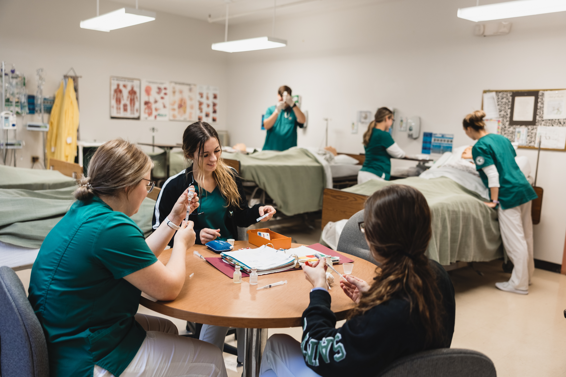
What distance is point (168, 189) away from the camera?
84.0 inches

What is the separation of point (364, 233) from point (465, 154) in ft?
11.3

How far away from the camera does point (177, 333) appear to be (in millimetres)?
1736

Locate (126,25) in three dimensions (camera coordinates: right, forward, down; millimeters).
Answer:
(-1716, 4691, -1790)

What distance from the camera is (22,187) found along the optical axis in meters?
3.65

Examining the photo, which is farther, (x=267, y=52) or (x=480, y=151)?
(x=267, y=52)

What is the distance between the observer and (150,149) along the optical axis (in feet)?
24.3

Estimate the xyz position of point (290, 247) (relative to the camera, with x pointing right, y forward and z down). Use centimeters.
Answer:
(3, 201, 28)

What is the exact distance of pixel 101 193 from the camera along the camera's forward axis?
138cm

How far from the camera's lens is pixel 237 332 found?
7.05ft

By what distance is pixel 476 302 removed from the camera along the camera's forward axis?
3.37 meters

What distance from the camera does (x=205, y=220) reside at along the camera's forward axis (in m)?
2.17

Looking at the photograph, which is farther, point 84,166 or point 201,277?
point 84,166

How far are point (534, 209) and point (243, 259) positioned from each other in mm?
3556

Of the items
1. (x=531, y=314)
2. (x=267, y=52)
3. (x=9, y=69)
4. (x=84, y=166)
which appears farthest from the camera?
(x=267, y=52)

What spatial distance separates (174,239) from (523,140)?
399cm

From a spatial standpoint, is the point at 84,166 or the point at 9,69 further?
the point at 9,69

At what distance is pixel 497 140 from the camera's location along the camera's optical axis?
358 cm

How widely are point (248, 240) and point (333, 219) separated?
62.2 inches

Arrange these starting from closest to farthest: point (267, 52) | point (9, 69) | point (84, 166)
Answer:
point (84, 166), point (9, 69), point (267, 52)

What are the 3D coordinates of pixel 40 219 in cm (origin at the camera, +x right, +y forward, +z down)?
(-158, 279, 20)

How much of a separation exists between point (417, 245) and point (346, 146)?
16.7ft

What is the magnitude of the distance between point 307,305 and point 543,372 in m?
1.82
